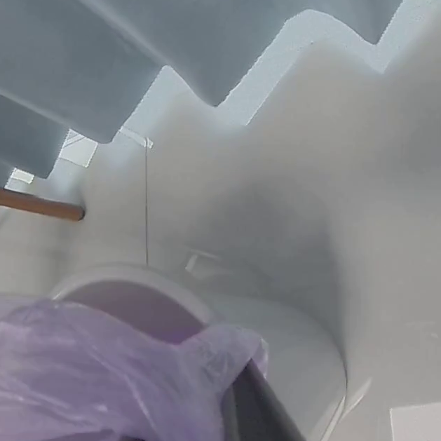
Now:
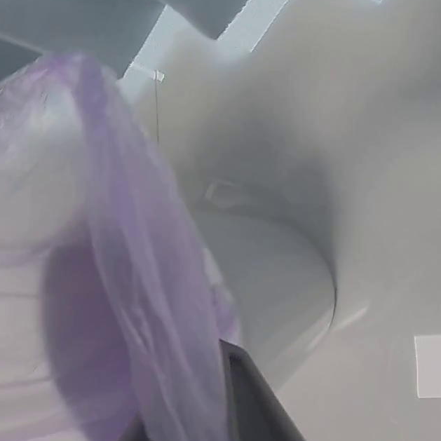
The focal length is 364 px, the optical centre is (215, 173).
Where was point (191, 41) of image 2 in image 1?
[188, 107]
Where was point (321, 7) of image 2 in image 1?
[324, 77]
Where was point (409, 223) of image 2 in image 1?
[423, 301]
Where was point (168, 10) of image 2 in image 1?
[167, 72]
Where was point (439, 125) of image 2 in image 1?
out of view
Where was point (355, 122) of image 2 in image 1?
[362, 196]
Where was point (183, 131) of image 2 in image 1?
[173, 201]
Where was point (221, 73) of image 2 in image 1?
[216, 141]
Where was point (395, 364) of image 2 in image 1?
out of view
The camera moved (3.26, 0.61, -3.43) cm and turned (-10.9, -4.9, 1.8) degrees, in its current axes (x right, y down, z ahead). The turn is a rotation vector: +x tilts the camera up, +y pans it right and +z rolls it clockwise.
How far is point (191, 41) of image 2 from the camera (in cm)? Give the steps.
In image 1: (188, 107)
Lens distortion: too large to triangulate
Estimated depth ≈ 55.6 cm
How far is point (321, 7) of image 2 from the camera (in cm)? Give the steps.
In image 1: (324, 77)
Lens distortion: too large to triangulate
Estimated depth ≈ 43.4 cm
